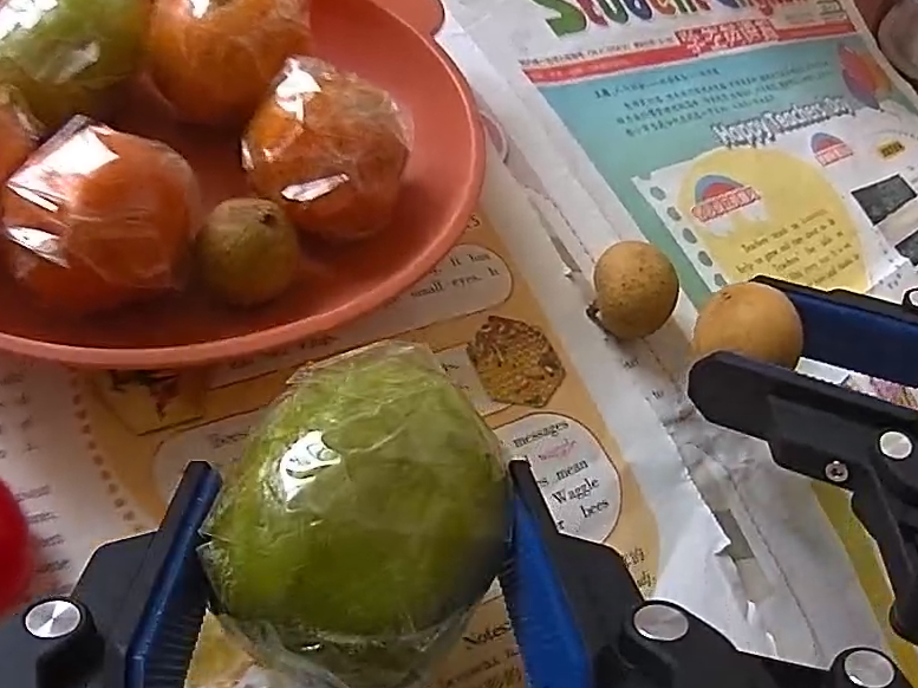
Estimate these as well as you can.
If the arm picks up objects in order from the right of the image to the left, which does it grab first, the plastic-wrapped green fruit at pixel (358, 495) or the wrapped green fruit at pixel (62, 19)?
the plastic-wrapped green fruit
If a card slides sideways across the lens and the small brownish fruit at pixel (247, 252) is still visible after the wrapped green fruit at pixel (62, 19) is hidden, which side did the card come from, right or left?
left
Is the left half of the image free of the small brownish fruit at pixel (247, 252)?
no
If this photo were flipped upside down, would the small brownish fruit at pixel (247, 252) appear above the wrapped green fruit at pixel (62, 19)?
yes
